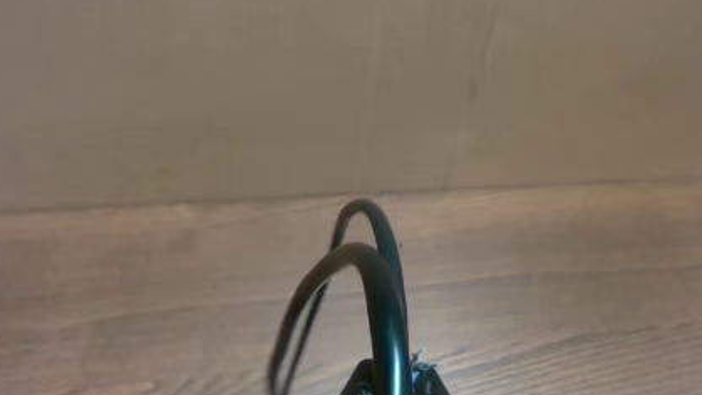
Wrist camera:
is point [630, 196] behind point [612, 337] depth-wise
yep
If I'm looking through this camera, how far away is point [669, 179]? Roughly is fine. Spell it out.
eighty-eight centimetres
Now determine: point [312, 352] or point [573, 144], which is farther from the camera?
point [573, 144]
